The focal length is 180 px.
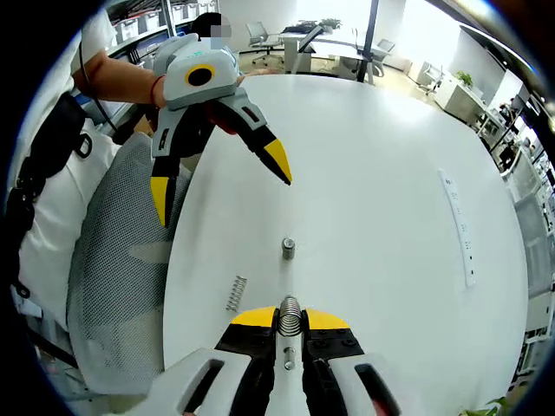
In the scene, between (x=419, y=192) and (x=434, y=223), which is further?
(x=419, y=192)

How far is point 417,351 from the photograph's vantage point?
0.608ft

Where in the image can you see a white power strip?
(460,224)

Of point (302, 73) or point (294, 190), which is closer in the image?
point (294, 190)

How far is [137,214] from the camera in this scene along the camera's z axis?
0.778 feet

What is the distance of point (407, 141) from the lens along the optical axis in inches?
14.57

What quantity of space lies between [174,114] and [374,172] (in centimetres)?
34.1

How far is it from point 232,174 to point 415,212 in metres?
0.35

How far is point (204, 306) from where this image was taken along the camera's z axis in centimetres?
22.9

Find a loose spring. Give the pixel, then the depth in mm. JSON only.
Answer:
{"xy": [236, 293], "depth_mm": 236}

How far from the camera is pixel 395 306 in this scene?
22.3 centimetres

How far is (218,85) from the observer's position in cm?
13.7

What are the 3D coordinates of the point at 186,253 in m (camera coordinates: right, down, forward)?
(-0.158, 0.051, 0.260)

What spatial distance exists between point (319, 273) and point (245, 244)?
4.51 inches

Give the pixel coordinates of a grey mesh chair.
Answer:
[121,260]

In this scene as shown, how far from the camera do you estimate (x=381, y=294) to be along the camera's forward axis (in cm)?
23.3

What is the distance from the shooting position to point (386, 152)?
34.7 centimetres

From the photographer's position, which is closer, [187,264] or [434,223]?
[187,264]

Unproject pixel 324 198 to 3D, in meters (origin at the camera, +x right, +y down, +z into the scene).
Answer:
(0.066, -0.037, 0.297)

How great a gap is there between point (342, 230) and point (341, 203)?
49 millimetres
